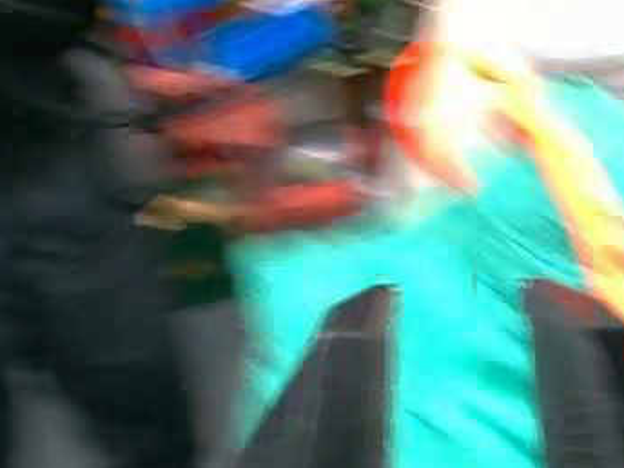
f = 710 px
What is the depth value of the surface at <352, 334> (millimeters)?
81

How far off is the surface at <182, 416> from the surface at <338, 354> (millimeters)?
920

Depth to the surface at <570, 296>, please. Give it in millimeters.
85

